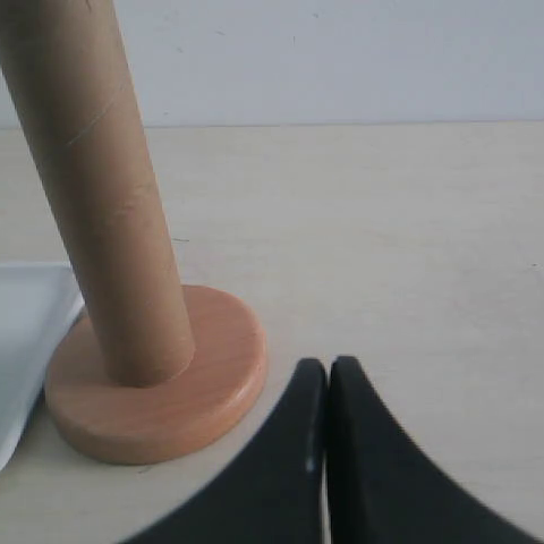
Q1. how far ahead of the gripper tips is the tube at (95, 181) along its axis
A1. 0.131 meters

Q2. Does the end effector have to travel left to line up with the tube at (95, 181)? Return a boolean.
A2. True

